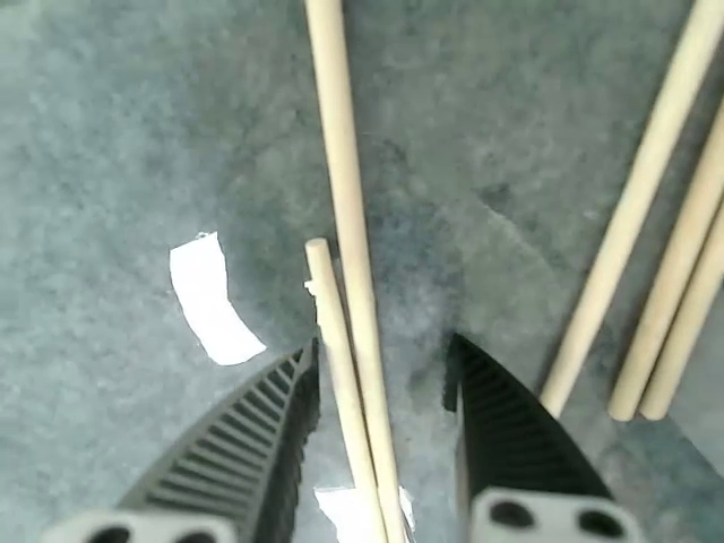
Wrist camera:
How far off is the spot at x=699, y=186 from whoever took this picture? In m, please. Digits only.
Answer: 0.106
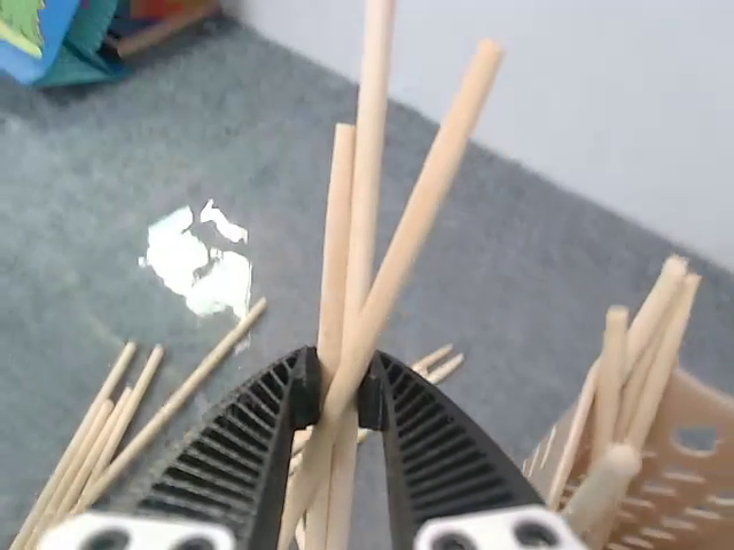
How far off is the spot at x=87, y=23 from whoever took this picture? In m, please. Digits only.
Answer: 0.425
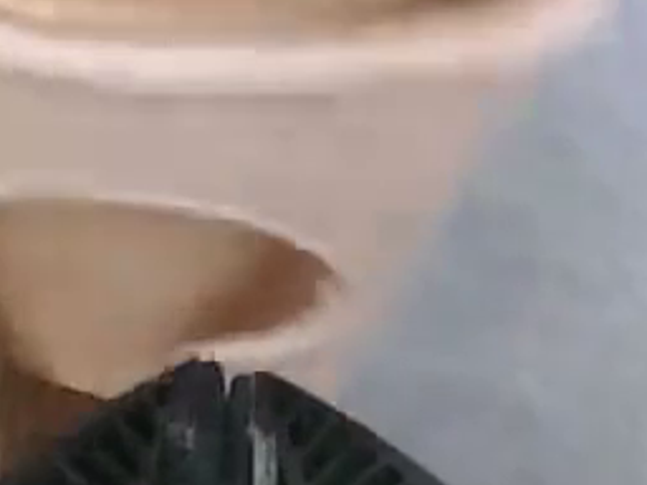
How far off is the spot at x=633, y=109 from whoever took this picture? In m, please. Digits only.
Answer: 0.312
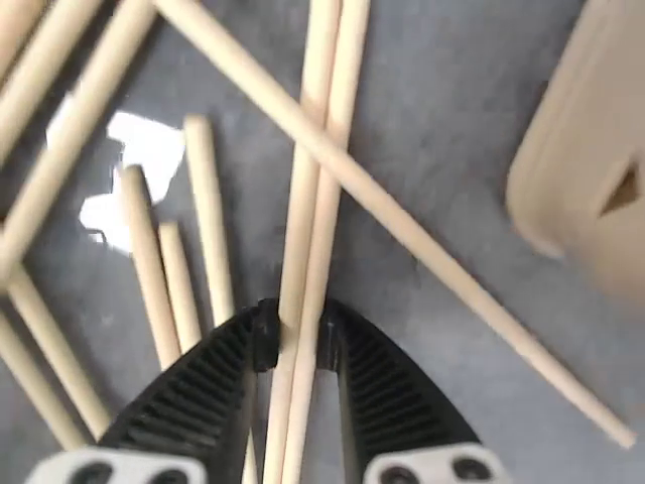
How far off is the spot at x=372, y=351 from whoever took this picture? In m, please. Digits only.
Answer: 0.104
